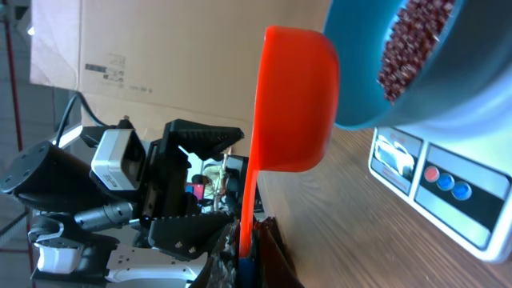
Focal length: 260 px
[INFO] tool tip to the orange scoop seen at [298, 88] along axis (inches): 1
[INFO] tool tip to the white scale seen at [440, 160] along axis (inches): 4
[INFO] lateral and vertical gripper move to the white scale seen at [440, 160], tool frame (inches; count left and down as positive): [-6, 1]
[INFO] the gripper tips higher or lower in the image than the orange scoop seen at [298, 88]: lower
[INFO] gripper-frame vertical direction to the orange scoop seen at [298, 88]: up
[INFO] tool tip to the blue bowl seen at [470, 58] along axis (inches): 3
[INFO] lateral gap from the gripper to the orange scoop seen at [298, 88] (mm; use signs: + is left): -16
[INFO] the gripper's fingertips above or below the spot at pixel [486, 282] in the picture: above
